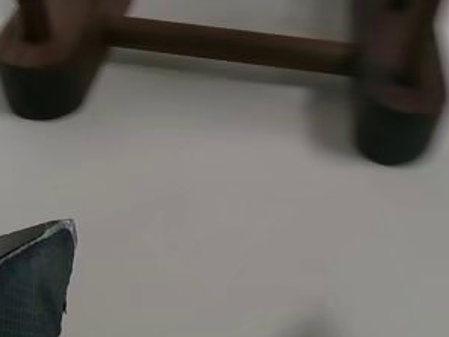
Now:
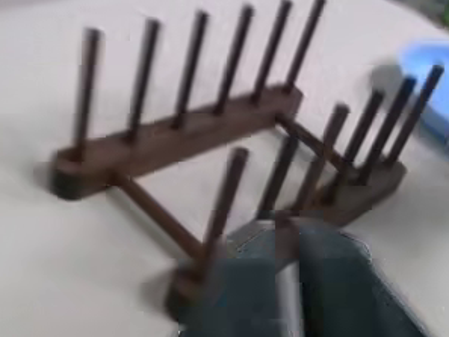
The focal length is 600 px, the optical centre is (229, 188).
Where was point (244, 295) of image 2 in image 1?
on the gripper
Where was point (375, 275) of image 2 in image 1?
on the gripper
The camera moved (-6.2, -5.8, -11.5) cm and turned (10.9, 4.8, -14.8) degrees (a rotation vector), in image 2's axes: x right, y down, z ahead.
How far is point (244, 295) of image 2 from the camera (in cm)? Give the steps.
Same point in image 1: it moves with the camera, so can't triangulate
Depth by eye ≈ 7.4 cm
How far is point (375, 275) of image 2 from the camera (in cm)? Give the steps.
Same point in image 1: it moves with the camera, so can't triangulate
Depth by eye ≈ 7.7 cm
